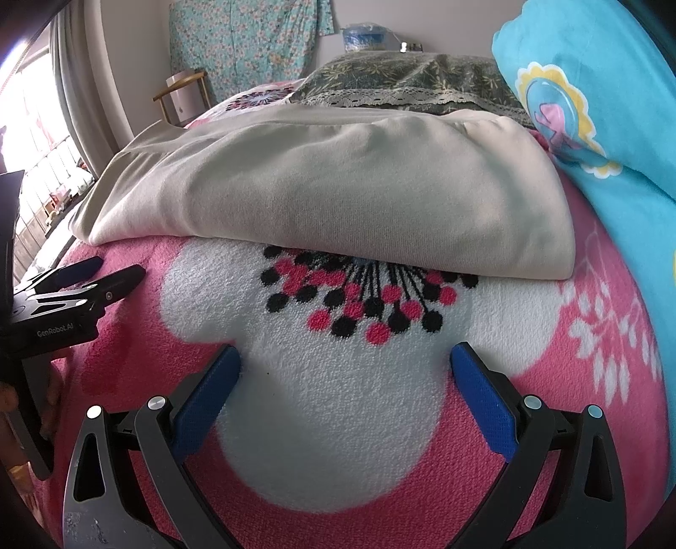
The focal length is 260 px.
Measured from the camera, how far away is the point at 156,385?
95mm

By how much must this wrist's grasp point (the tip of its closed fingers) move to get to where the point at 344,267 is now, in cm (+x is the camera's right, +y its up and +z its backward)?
(-0.2, 4.1, -0.2)

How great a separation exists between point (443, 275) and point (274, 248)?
9.2cm

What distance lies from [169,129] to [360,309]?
36.0 centimetres

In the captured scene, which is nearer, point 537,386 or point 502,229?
point 537,386

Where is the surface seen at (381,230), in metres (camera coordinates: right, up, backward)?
(0.017, 0.022, -0.123)

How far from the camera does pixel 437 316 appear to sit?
11.2 cm

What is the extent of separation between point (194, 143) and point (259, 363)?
0.20m

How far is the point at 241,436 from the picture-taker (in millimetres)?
86

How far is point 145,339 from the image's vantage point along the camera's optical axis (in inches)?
4.30

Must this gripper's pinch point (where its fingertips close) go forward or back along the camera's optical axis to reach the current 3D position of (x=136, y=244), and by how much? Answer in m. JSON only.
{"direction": "forward", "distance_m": 0.031}

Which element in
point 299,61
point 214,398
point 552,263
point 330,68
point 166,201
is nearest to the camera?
point 214,398

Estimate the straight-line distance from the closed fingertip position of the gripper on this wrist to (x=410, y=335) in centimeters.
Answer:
3.5

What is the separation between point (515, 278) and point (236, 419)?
15.4 centimetres

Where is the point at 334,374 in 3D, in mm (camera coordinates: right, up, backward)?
(-5, -40, -101)

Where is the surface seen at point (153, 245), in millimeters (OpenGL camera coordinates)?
(-144, 23, -155)

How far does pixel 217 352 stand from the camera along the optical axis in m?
0.10

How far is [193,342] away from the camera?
10.9cm

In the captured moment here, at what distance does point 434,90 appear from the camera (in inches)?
10.16

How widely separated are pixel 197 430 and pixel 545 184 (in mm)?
212

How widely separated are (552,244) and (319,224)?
12.5cm

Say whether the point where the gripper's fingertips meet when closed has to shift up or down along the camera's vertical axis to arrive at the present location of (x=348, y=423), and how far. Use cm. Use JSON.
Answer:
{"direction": "down", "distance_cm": 2.0}

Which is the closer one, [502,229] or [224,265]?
[502,229]

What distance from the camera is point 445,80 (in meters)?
0.26

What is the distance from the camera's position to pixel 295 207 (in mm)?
127

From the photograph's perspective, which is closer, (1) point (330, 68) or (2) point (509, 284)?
(2) point (509, 284)

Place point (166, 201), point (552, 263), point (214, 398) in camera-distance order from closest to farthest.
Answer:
point (214, 398) < point (552, 263) < point (166, 201)
